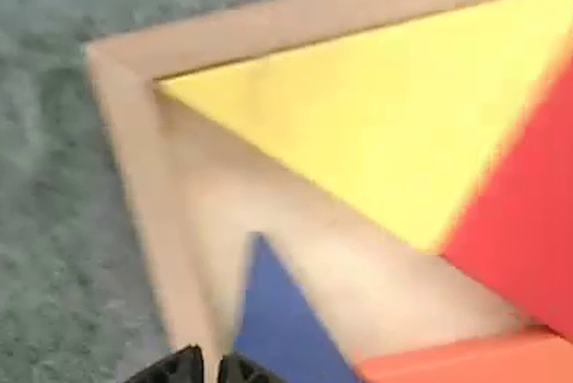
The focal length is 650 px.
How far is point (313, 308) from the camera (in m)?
0.155
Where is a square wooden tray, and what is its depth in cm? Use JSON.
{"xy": [202, 190], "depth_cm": 14.3}
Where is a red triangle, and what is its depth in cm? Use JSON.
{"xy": [551, 233], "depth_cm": 14.7}
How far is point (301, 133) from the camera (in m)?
0.138
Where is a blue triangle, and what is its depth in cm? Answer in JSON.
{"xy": [282, 335], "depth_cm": 15.5}
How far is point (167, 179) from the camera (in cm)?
14.1
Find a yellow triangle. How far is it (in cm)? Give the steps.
Pixel: (396, 114)
Opposite edges: (385, 27), (439, 248)
Span in the image = √((439 - 385)² + (248 - 27)²) = 228 px
Physical span ≈ 4.8 cm
Depth = focal length × physical span / span in the image = 650 × 4.8 / 228 = 13.7 cm
